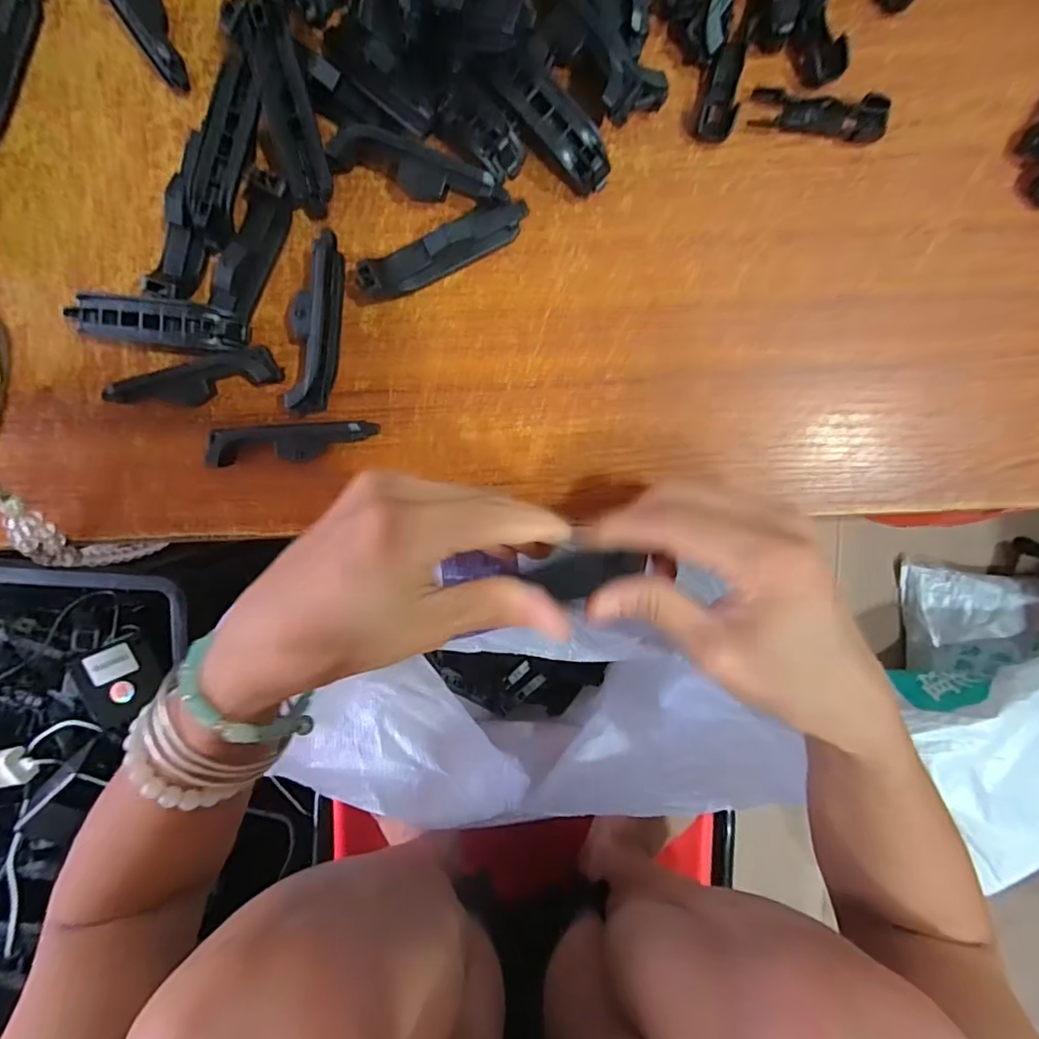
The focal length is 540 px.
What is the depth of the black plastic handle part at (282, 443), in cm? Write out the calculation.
Edge pixels: (206, 448), (374, 436)
Real size ≈ 7.6 cm
Size in the image = √((374 − 206)² + (448 − 436)²) = 168 px
Depth = focal length × real size / size in the image = 540 × 7.6 / 168 = 24.4 cm
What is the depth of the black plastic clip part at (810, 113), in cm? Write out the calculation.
Edge pixels: (749, 100), (891, 108)
Real size ≈ 5.9 cm
Size in the image = √((891 − 749)² + (108 − 100)²) = 142 px
Depth = focal length × real size / size in the image = 540 × 5.9 / 142 = 22.4 cm
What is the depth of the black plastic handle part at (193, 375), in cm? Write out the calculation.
Edge pixels: (105, 401), (270, 353)
Real size ≈ 7.6 cm
Size in the image = √((270 − 105)² + (401 − 353)²) = 172 px
Depth = focal length × real size / size in the image = 540 × 7.6 / 172 = 23.9 cm
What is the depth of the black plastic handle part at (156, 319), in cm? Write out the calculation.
Edge pixels: (63, 310), (248, 335)
Real size ≈ 8.1 cm
Size in the image = √((248 − 63)² + (335 − 310)²) = 187 px
Depth = focal length × real size / size in the image = 540 × 8.1 / 187 = 23.4 cm
